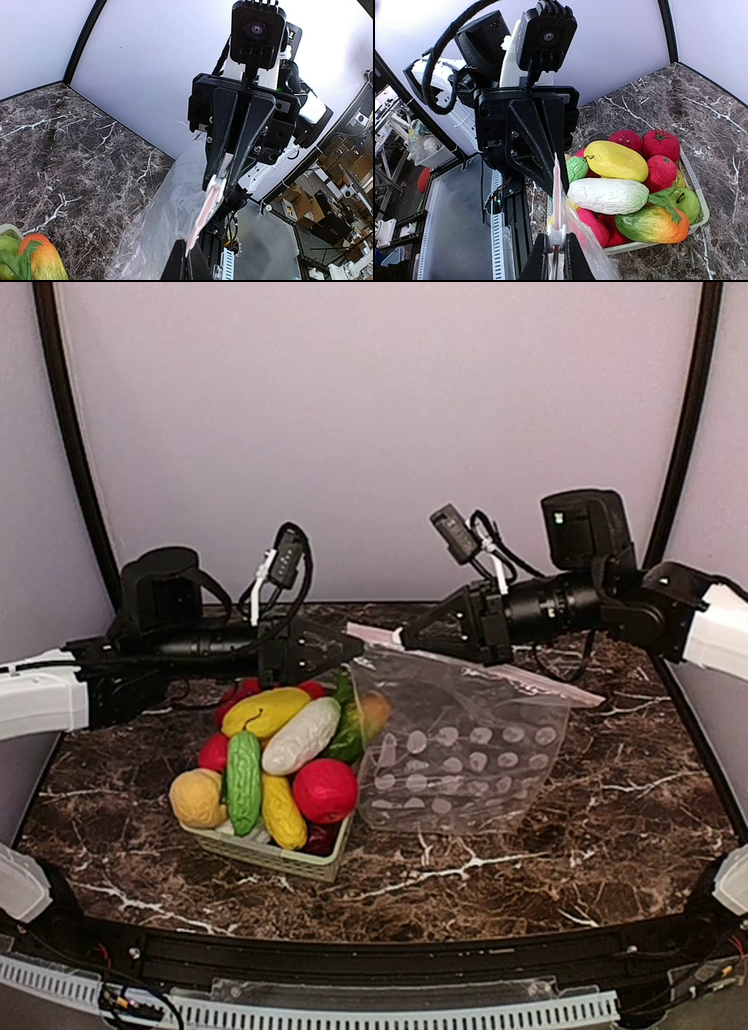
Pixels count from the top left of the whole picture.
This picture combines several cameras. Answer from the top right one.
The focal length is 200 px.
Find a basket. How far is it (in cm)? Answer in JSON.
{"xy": [631, 246], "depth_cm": 27.7}
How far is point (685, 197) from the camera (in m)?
0.27
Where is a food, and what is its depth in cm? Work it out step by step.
Position in the image: (615, 160)
Endpoints: (583, 156), (647, 164)
Size in the image = √((647 − 583)² + (164 − 156)²) = 64 px
True size ≈ 10.4 cm
Distance from the camera = focal length × true size / size in the image = 200 × 10.4 / 64 = 32.5 cm
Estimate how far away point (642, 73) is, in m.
0.74
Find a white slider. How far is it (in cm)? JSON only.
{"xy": [556, 233], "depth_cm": 9.1}
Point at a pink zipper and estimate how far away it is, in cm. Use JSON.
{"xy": [557, 193], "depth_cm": 11.5}
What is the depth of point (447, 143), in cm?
75.1
